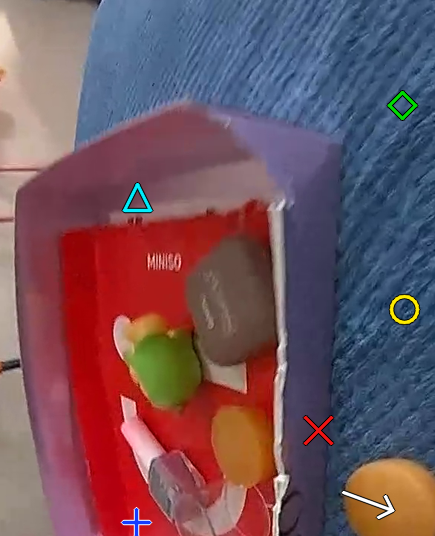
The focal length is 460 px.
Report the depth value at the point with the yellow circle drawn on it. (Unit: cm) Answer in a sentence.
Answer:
It's about 14.0 cm away.
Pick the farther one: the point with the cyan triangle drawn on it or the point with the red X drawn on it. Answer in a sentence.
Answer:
The point with the cyan triangle drawn on it is further away.
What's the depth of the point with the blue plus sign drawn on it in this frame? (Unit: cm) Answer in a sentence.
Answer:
It's 31.8 cm away.
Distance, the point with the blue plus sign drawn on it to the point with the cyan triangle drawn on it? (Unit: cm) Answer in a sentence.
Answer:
They're about 24.4 cm apart.
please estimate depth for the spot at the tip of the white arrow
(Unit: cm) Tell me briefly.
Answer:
Roughly 12.3 cm from the viewpoint.
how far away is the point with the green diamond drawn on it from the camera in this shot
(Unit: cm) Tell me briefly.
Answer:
13.9 cm.
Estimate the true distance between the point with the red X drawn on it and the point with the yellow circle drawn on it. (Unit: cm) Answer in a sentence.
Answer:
It comes to 5.5 cm.
